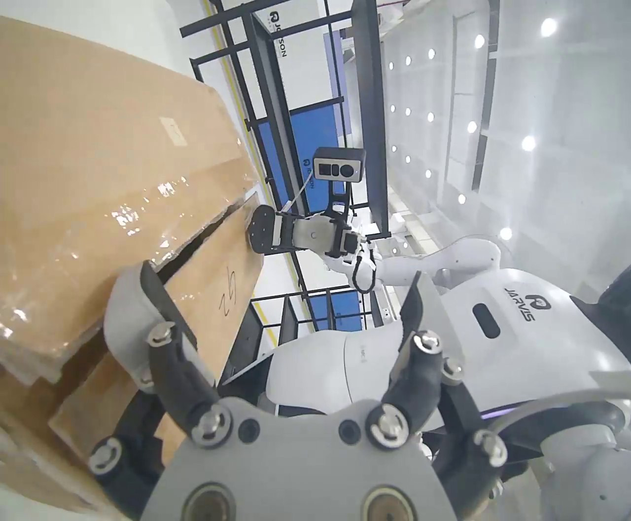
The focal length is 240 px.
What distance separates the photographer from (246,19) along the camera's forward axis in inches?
24.12

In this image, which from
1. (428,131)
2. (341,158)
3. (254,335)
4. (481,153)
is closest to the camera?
(341,158)

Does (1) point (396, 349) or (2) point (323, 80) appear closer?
(1) point (396, 349)

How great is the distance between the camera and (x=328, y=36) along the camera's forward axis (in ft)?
7.27

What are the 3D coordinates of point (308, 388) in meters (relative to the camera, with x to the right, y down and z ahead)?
(0.015, 0.259, 0.490)

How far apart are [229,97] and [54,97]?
300.2 cm

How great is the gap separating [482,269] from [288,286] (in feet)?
9.66

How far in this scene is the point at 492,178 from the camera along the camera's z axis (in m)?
3.93

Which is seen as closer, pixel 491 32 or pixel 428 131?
pixel 491 32

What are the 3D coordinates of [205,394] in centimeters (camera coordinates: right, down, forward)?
(-2.8, 3.8, 6.8)

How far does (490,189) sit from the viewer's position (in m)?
4.03

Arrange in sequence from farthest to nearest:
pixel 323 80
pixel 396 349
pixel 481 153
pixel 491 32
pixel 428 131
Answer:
pixel 428 131 → pixel 481 153 → pixel 491 32 → pixel 323 80 → pixel 396 349

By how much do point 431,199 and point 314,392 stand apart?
5700mm

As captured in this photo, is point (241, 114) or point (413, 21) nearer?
point (241, 114)

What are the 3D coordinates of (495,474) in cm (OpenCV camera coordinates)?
(5.0, 5.4, 5.4)

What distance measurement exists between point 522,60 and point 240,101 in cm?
390.8

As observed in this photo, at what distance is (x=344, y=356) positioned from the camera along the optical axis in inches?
19.57

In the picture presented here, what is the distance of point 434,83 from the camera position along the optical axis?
4.21 m

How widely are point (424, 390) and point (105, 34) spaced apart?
1.719ft

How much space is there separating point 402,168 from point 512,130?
230.3cm

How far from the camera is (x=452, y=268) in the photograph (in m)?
0.57

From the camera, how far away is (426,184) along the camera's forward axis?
5144 mm

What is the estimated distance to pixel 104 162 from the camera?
0.11 meters
